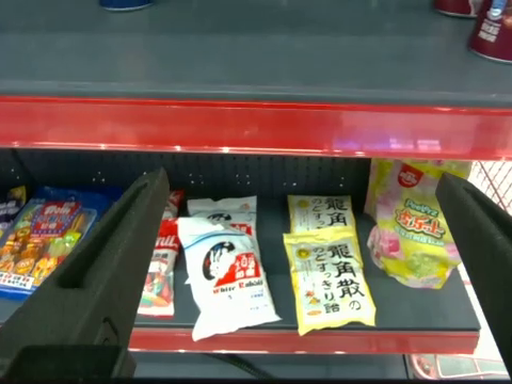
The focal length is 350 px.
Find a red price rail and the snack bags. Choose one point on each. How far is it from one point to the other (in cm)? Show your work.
Red price rail: pixel (258, 123), depth ≈ 25.6 cm
Snack bags: pixel (227, 272), depth ≈ 54.2 cm
Gap in the image plane ≈ 17.8 cm
Depth gap = 54.2 − 25.6 = 28.6 cm
Total distance = √(gap in the image plane² + depth gap²) = √(17.8² + 28.6²) = 33.7 cm
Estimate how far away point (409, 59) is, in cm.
29.5
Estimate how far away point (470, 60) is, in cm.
29.6
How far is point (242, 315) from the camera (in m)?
0.52
